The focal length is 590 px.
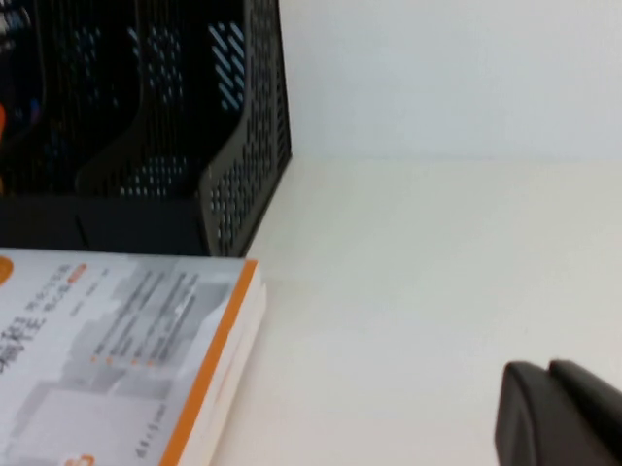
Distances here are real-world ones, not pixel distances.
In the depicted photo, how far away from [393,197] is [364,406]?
9.77 inches

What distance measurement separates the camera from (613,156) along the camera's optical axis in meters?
0.58

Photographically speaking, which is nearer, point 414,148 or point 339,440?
point 339,440

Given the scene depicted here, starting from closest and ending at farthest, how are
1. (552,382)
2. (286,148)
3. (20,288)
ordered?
(552,382), (20,288), (286,148)

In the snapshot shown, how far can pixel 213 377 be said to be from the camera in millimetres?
299

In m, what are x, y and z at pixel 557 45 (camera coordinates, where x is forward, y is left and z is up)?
(0.532, -0.222, 0.180)

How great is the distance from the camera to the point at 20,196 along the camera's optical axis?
1.257 feet

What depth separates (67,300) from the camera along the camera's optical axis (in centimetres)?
35.6

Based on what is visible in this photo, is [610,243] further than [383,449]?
Yes

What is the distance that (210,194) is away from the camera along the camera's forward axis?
38.1 centimetres

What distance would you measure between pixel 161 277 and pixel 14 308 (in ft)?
0.28

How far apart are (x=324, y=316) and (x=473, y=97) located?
29.4 cm

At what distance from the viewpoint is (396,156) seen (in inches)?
24.11

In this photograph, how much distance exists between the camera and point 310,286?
431mm

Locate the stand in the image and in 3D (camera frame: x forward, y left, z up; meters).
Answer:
(243, 126), at (0.444, 0.049, 0.090)

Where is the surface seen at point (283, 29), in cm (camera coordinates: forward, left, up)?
(56.0, 2.4, 20.5)

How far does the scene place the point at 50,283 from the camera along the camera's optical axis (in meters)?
0.37

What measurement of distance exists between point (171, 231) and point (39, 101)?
0.722 feet
